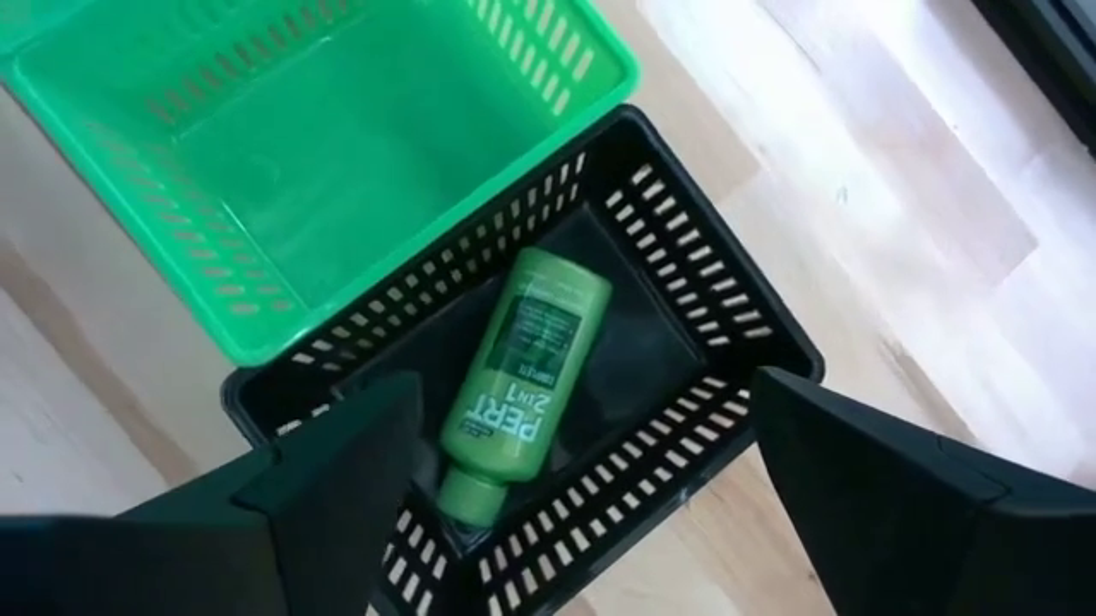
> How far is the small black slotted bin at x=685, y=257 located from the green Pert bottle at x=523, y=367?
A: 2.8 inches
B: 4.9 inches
A
